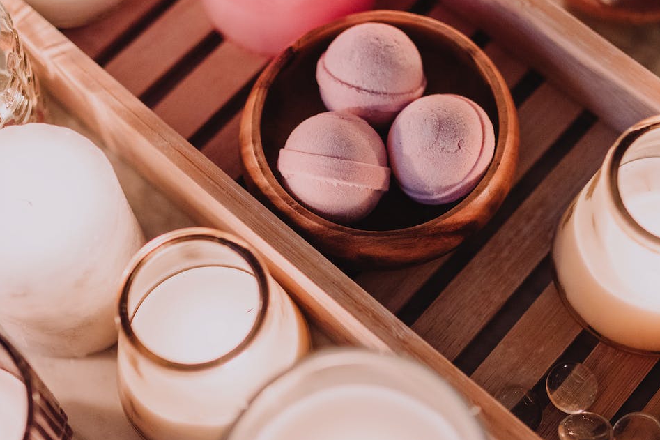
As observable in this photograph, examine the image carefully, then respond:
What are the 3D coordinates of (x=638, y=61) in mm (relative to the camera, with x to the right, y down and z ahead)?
(185, -95, 600)

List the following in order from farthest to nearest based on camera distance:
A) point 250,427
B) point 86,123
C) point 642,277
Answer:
point 86,123 > point 642,277 > point 250,427

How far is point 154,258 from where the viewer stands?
0.49m

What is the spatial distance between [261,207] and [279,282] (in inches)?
1.7

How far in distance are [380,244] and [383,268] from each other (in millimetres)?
27

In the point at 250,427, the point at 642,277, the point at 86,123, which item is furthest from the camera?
the point at 86,123

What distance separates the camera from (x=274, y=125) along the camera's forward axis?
21.7 inches

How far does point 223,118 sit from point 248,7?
0.07 meters

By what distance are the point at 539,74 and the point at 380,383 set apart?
0.25 meters

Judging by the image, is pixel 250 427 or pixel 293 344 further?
pixel 293 344

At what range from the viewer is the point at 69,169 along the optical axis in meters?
0.50

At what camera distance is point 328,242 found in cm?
50

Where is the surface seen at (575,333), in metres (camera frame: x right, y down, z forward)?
(0.13, 0.06, 0.53)

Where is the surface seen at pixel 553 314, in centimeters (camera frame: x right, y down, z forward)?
(12, 5, 54)

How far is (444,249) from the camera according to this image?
20.1 inches

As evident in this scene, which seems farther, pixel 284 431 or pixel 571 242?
pixel 571 242

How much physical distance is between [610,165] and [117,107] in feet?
0.85

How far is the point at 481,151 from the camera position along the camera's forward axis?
502 mm

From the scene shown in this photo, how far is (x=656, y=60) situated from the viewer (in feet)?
1.99

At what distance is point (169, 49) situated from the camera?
60 centimetres

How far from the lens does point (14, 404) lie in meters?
0.51

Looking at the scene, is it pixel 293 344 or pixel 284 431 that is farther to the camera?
pixel 293 344

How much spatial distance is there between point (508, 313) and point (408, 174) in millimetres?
102
